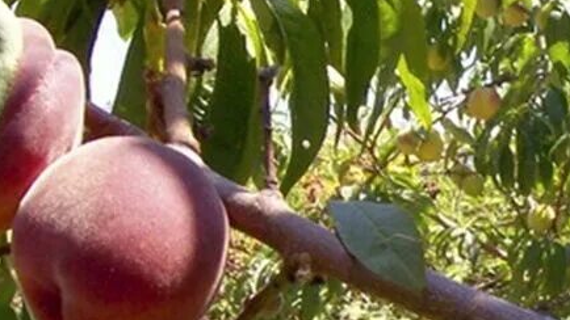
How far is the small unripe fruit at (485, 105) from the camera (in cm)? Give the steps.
Edge pixels: (465, 103), (501, 103)
Actual size: about 8.5 cm
Size in the image = 501 - 465 = 36 px
Focal length: about 1540 px
Depth = focal length * actual size / size in the image = 1540 * 8.5 / 36 = 363.6 cm
